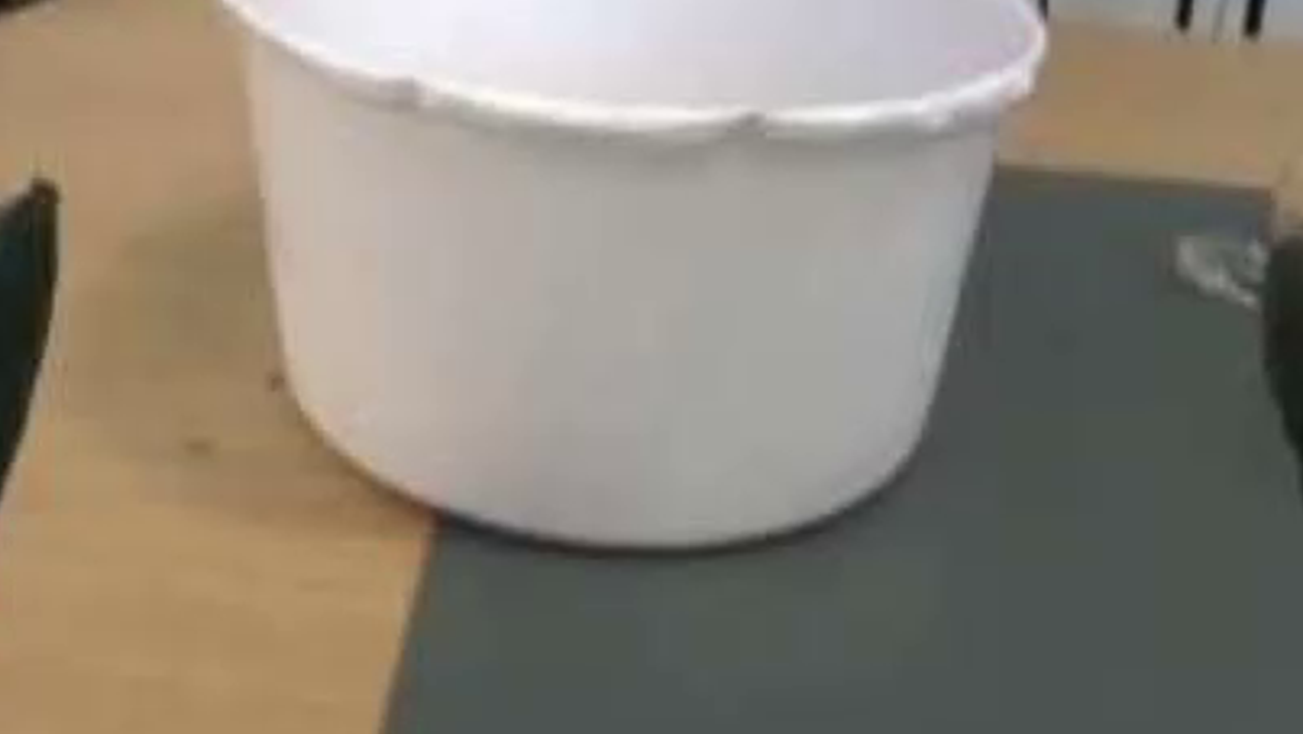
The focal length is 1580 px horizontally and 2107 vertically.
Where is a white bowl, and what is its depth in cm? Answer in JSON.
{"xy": [625, 163], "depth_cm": 36.4}
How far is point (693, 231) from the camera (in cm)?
37.2
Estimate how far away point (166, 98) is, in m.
0.683
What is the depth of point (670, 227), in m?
0.372
